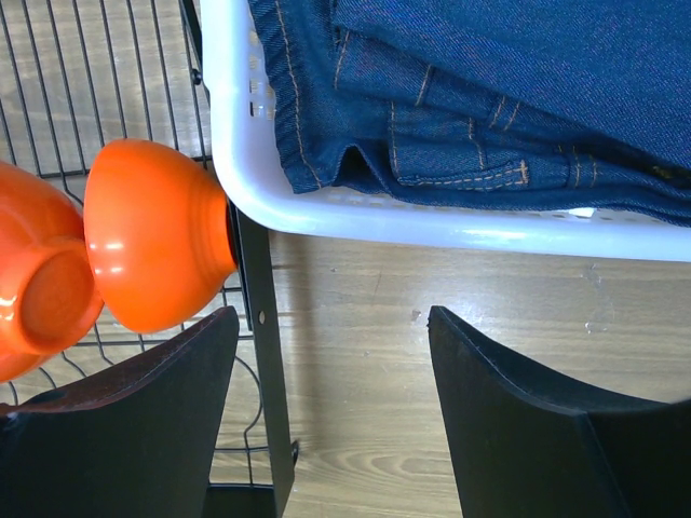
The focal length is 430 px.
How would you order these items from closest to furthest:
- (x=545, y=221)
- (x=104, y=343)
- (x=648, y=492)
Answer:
1. (x=648, y=492)
2. (x=545, y=221)
3. (x=104, y=343)

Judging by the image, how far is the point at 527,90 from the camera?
15.4 centimetres

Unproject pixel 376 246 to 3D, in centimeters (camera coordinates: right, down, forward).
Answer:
(1.9, -1.0, 29.7)

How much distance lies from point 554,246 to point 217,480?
332mm

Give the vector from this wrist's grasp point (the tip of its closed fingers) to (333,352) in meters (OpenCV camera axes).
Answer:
(-0.006, 0.049, 0.171)

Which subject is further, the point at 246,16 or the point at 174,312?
the point at 174,312

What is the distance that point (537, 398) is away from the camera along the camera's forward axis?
0.069 metres

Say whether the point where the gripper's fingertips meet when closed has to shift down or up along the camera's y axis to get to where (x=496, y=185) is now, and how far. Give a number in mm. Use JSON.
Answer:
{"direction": "up", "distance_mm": 54}

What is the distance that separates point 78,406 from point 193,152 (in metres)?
0.261

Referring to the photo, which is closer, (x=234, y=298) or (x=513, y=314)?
(x=513, y=314)

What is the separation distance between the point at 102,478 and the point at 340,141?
164 millimetres

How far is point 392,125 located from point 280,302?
16.2cm

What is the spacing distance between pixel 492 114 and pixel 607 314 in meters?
0.185

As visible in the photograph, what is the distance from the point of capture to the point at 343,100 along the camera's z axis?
219 mm

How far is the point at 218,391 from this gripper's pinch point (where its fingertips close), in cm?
4.4

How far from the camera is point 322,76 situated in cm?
21.1

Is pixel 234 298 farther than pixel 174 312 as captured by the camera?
Yes

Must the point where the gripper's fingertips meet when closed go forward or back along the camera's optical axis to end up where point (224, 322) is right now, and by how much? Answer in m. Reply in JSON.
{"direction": "back", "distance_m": 0.018}

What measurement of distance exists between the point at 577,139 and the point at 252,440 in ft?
1.030

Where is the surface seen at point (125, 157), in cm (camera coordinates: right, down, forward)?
(-11.8, -5.5, 22.2)

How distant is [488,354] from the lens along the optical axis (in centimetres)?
9.7

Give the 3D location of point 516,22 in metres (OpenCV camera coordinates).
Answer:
(0.060, -0.085, 0.150)

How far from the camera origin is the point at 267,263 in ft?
0.911

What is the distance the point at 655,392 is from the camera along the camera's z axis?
0.965 feet

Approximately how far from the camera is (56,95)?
0.303m

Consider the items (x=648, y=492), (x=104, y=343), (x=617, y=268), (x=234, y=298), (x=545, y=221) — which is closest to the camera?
(x=648, y=492)

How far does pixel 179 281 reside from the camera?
229 mm
